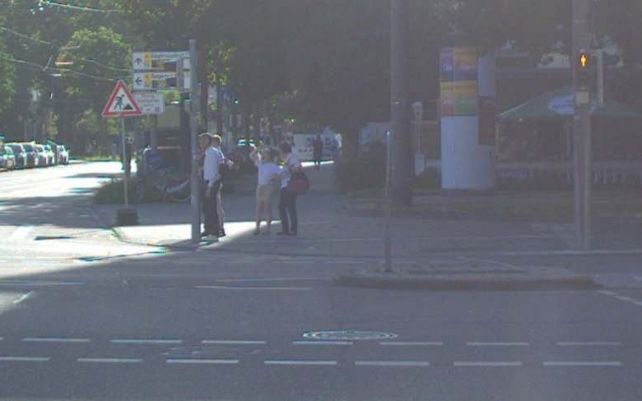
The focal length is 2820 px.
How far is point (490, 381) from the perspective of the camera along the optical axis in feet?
63.4

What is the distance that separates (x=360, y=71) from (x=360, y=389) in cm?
5809

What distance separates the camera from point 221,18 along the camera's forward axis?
7885 centimetres

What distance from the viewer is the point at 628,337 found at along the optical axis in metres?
23.0

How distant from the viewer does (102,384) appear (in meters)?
18.9

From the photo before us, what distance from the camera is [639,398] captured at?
59.4 feet

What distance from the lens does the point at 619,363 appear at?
2088 centimetres

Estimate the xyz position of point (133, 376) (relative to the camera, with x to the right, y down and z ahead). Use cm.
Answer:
(-130, 122, 1961)

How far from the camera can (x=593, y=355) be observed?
21.5 meters

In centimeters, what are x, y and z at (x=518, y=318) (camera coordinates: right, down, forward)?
(178, 105, 2528)

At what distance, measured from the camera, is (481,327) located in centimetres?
2437

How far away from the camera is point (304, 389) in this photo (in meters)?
18.6

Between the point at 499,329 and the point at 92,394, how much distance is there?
21.4 ft

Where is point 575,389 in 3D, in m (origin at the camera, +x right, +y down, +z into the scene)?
(1.71, 1.26, 18.92)
